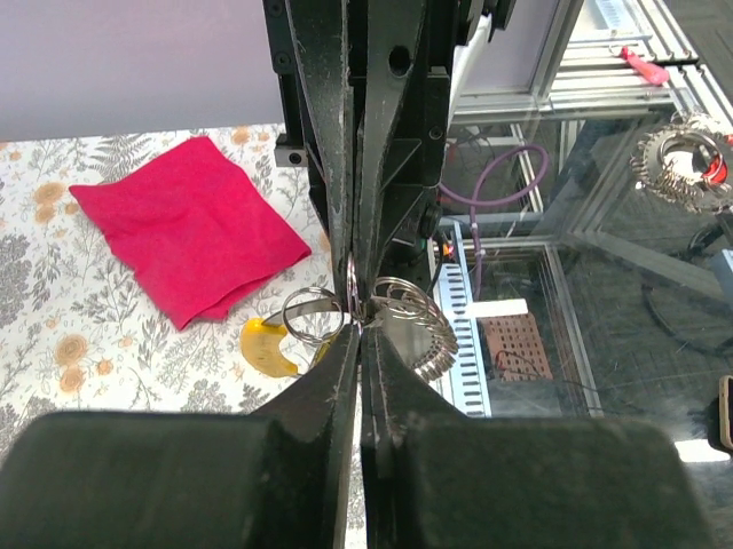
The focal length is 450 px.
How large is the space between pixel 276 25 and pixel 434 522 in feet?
0.591

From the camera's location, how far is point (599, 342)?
0.524m

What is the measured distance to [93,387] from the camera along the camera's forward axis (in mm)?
521

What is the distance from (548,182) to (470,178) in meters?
0.112

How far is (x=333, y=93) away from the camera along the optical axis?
14.9cm

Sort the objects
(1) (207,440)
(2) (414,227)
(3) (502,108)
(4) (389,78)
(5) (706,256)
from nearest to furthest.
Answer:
1. (1) (207,440)
2. (4) (389,78)
3. (2) (414,227)
4. (5) (706,256)
5. (3) (502,108)

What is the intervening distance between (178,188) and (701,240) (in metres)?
0.723

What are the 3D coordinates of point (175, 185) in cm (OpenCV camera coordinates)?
(-28.0, -13.7, 64.0)

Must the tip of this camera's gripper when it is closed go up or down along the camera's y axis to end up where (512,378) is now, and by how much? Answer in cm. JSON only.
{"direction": "down", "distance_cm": 9.3}

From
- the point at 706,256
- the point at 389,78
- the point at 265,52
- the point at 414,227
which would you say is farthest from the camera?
the point at 265,52

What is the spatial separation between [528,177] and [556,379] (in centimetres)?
30.3

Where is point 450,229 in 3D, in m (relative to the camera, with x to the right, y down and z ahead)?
(0.112, -0.070, 0.613)

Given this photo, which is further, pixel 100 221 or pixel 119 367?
pixel 100 221

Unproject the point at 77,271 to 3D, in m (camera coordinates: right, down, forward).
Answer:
(-0.398, -0.012, 0.601)

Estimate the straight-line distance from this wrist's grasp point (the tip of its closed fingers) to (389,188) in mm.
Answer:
76

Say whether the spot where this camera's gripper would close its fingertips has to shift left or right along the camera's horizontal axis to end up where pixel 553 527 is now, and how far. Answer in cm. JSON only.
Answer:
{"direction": "right", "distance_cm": 1.6}

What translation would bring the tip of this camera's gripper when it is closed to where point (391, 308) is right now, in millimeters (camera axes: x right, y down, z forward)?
(11, -9, 9)

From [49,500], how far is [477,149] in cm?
71.7

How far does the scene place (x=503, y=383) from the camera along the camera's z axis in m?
0.505

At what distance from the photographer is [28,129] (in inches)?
30.32

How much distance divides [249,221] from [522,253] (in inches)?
14.55

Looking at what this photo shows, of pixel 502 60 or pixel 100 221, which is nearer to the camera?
pixel 100 221

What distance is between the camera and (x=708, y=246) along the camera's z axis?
582 millimetres

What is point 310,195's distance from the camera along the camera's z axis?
0.658 ft

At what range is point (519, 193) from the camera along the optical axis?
637 mm

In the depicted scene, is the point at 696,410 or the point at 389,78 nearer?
the point at 389,78

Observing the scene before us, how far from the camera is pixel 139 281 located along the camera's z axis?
0.575 m
